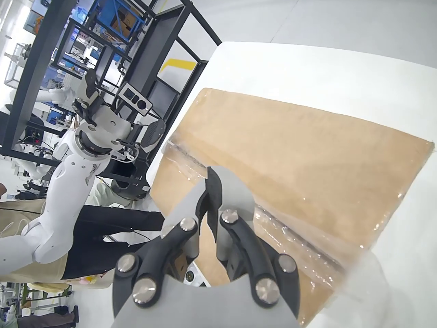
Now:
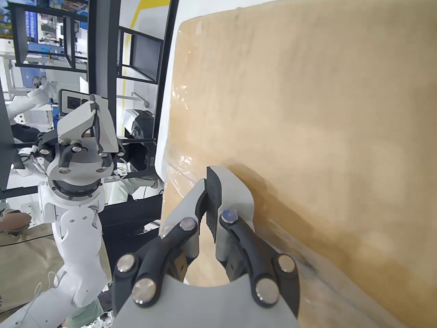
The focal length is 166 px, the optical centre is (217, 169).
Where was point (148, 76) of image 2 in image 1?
[157, 113]
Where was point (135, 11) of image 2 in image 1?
[163, 64]
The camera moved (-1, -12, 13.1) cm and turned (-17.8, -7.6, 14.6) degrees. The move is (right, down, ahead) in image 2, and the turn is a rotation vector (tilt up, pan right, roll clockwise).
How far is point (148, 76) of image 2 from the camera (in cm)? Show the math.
In image 1: (157, 113)
Lens distortion: small
With the camera's turn undone = (157, 113) rotated by (17.8, 7.6, -14.6) degrees = (154, 69)
Parallax in y = 69 - 76 = -7 px, too small to triangulate
Estimated depth ≈ 144.3 cm
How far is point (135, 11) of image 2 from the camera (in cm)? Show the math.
In image 1: (163, 64)
Lens distortion: too large to triangulate
Estimated depth ≈ 155.9 cm
